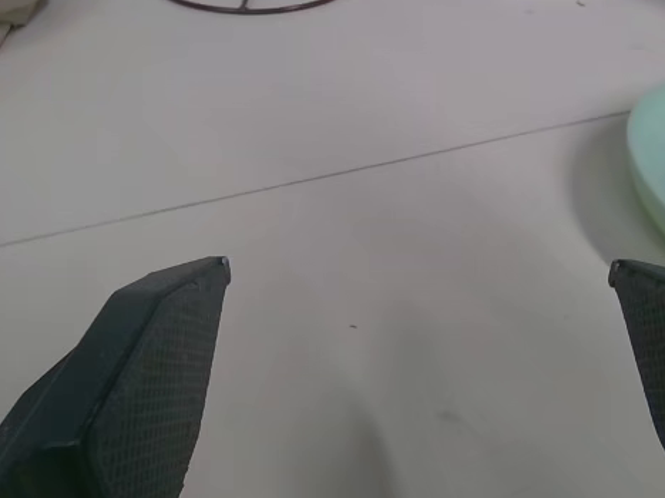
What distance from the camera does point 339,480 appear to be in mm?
152

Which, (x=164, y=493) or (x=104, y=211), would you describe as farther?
(x=104, y=211)

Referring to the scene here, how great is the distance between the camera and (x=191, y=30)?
14.63 inches

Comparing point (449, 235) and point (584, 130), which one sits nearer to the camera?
point (449, 235)

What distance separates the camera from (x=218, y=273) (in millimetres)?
100

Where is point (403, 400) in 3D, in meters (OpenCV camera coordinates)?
(0.021, 0.045, 0.168)

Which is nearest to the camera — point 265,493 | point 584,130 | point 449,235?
point 265,493

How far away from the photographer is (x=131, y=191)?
0.817ft

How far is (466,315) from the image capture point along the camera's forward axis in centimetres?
19.1

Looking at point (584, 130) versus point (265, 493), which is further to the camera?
point (584, 130)

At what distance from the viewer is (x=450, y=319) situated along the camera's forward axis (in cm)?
19.0

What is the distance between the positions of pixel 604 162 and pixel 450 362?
0.466ft

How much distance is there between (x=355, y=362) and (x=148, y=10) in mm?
328

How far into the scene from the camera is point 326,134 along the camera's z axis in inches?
10.92

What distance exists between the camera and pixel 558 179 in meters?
0.25

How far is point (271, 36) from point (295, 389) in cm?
26.4

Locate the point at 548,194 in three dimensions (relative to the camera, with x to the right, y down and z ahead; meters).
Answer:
(0.094, -0.024, 0.239)

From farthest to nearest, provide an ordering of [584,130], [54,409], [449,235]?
[584,130], [449,235], [54,409]

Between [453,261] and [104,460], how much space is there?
16.6 cm

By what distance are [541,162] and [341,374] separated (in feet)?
0.48

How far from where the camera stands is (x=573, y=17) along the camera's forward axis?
389mm

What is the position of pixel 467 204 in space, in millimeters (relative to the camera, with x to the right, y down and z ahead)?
(57, -19, 235)
